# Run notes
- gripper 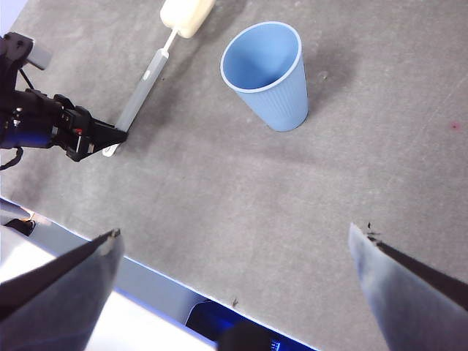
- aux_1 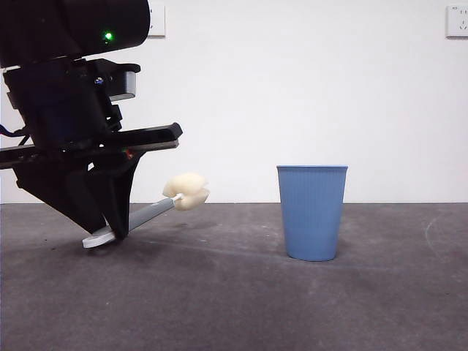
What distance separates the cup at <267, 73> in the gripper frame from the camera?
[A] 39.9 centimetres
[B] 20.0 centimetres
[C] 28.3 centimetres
A
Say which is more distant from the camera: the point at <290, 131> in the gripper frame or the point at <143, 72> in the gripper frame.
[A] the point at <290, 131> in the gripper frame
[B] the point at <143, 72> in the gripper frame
B
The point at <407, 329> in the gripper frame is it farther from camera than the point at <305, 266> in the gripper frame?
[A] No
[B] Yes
A
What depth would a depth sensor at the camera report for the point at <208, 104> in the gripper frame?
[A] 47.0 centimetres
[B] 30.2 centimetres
A
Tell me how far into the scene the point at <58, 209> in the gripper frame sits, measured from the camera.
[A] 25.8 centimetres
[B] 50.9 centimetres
B
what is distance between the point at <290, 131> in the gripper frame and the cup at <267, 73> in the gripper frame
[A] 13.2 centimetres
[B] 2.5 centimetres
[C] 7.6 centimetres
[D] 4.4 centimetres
C
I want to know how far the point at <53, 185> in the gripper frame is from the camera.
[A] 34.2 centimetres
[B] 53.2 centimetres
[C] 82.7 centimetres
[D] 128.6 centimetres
B
